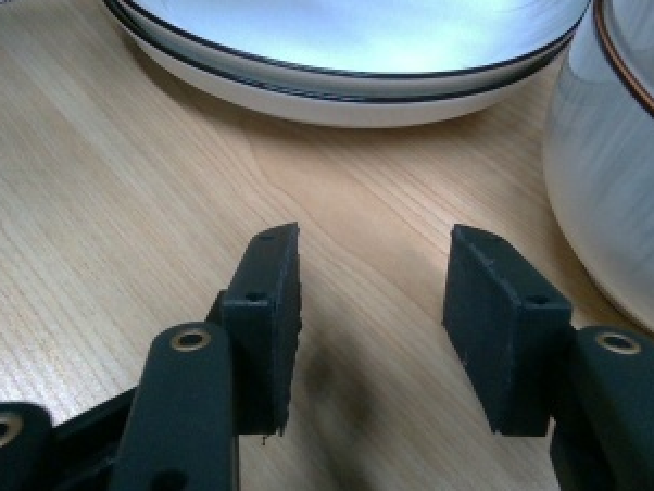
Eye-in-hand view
<question>Is there a white plate in this image? Yes or no?</question>
<answer>yes</answer>
<question>Depth reading at the spot at pixel (90, 144)?</question>
<answer>0.151 metres</answer>
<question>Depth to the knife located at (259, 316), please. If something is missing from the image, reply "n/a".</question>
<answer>n/a</answer>
